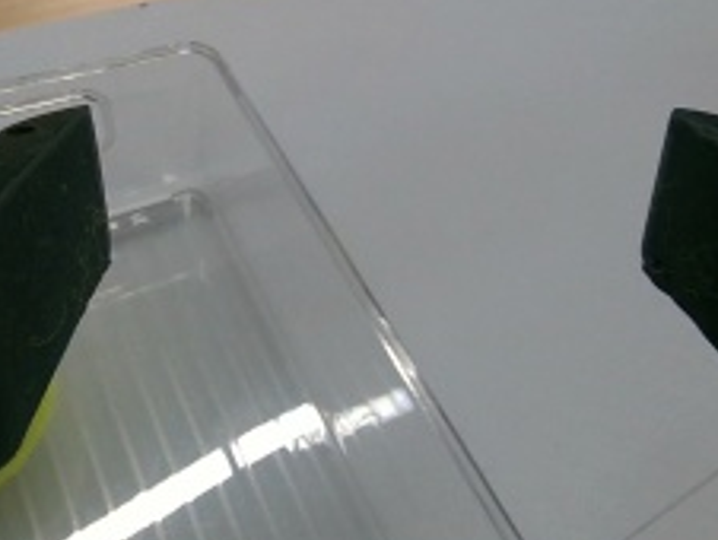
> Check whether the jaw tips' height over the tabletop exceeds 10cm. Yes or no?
Yes.
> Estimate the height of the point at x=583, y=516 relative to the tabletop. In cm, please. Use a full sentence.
Measured up from the tabletop, the point at x=583, y=516 is at 0cm.
